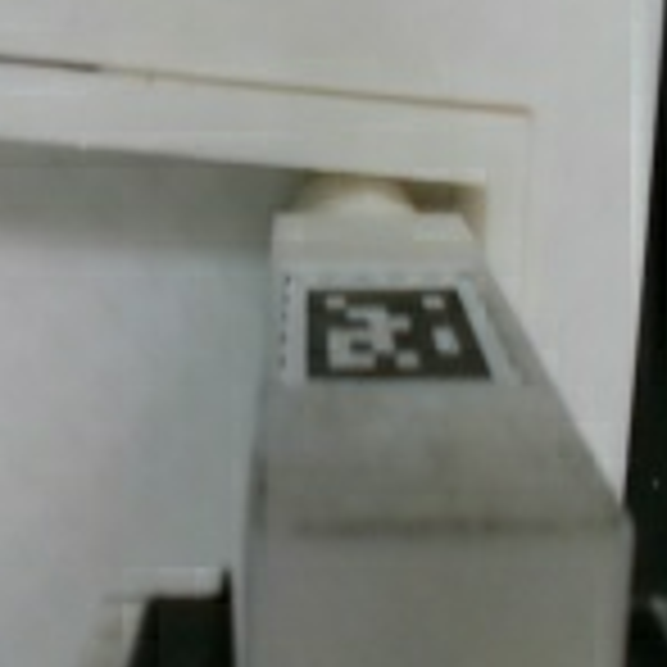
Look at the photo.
depth at pixel (x=605, y=401)	4.8 inches
depth reading for pixel (x=93, y=165)	5.5 inches
shallower of pixel (x=29, y=161) and pixel (x=174, y=56)	pixel (x=174, y=56)
pixel (x=220, y=537) distance from viewpoint	6.1 inches
